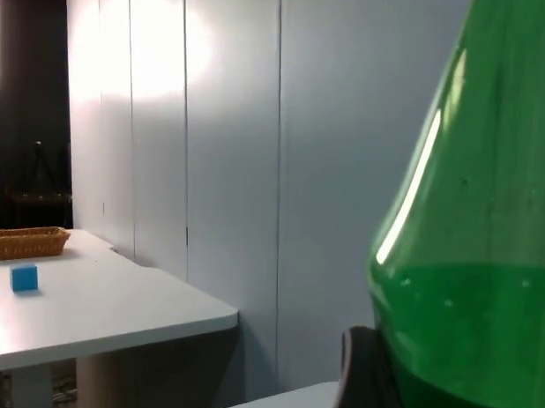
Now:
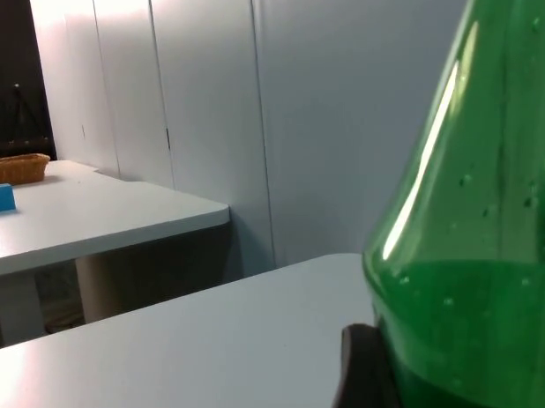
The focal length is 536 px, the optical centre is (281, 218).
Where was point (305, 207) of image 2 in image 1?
[310, 330]
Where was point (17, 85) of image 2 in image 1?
[39, 142]
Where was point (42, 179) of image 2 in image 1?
[61, 253]
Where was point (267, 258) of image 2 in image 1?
[270, 371]
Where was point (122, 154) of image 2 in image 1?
[139, 238]
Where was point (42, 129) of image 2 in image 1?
[58, 187]
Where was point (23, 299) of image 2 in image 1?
[37, 386]
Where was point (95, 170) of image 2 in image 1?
[112, 247]
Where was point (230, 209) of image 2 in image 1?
[239, 313]
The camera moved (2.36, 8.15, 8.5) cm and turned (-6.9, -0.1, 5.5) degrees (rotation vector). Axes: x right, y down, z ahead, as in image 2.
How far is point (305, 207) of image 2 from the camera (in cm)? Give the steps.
Same point in image 1: (310, 330)
Lens distortion: small
With the camera's turn undone = (310, 330) rotated by (6.9, 0.1, -5.5) degrees = (318, 261)
Disparity in y = 261 - 207 = 54 px
Pixels from centre = 261 - 218 = 43 px
Depth = (focal length * move down - pixels from centre * move ahead) / disparity = (536 * 8.15 - 43 * 8.5) / 54 = (4368.4 - 365.5) / 54 = 4002.9 / 54 = 74.1 cm
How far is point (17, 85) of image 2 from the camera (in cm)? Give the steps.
Same point in image 1: (39, 142)
Lens distortion: small
With the camera's turn undone = (39, 142) rotated by (6.9, 0.1, -5.5) degrees = (25, 99)
Disparity in y = 99 - 85 = 14 px
Pixels from centre = 99 - 218 = -119 px
Depth = (focal length * move down - pixels from centre * move ahead) / disparity = (536 * 8.15 - (-119) * 8.5) / 14 = (4368.4 - (-1011.5)) / 14 = 5379.9 / 14 = 384.3 cm
